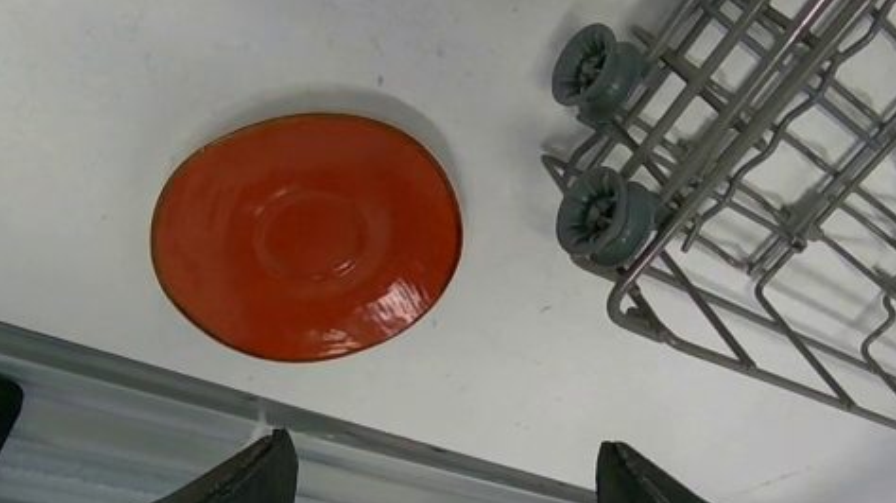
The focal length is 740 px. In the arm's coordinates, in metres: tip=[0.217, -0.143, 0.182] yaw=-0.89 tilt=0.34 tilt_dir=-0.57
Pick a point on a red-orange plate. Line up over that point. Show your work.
Red-orange plate: pixel (307, 231)
Going straight down, the gripper lands at: (314, 110)
Error right in the image ≈ -0.009 m
Error up in the image ≈ -0.053 m
Image right, in the arm's axes = (cos(yaw), sin(yaw)) = (cos(-0.89), sin(-0.89)) = (0.629, -0.777)
Image up, in the arm's axes = (-sin(yaw), cos(yaw)) = (0.777, 0.629)
Move = error right · image right + error up · image up = -0.009 · (0.629, -0.777) + (-0.053) · (0.777, 0.629) = (-0.047, -0.026) m
Goal = tip + move = (0.217, -0.143) + (-0.047, -0.026) = (0.170, -0.169) m
Length of the move = √((-0.047)² + (-0.026)²) = 0.054 m
Lined up before moving (within 0.02 m)? 0.054 ≥ 0.02, so no
